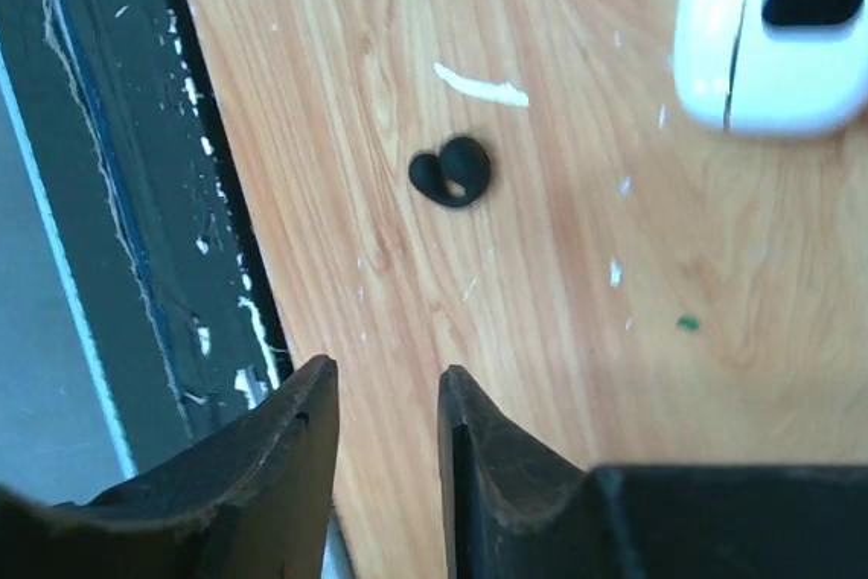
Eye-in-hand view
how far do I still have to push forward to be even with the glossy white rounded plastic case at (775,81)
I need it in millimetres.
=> 49
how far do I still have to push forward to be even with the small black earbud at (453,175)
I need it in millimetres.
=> 77
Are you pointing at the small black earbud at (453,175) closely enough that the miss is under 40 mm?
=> Yes.
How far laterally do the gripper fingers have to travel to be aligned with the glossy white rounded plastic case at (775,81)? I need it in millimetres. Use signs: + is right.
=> 88
